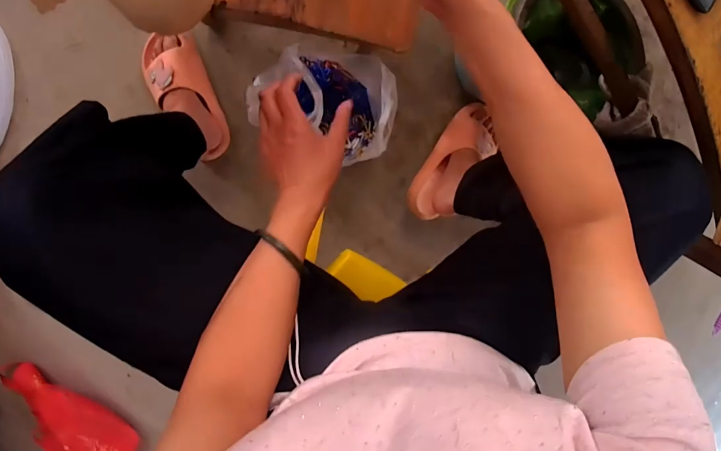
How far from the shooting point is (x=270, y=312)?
1.143 ft

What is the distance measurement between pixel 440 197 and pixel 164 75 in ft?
1.696

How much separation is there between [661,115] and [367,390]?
1.127 metres

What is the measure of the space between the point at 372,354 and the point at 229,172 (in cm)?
51.3

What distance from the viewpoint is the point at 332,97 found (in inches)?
26.68

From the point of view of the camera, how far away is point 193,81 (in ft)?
2.033

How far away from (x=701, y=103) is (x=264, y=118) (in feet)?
1.586

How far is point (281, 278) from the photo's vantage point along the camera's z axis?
368 millimetres

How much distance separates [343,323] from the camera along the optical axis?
1.945ft

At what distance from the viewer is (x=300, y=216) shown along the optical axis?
0.400m

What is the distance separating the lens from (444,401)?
215mm

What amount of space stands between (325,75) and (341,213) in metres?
0.276

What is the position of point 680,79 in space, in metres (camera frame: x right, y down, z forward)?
(0.352, -0.163, 0.325)

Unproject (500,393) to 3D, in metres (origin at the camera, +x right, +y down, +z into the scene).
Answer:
(0.084, 0.101, 0.220)

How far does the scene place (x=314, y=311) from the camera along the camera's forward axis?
0.595 meters

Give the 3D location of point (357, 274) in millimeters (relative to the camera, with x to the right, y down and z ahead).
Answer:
(-4, 66, 556)

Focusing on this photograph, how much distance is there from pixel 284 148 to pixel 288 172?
2.5cm

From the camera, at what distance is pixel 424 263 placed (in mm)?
825
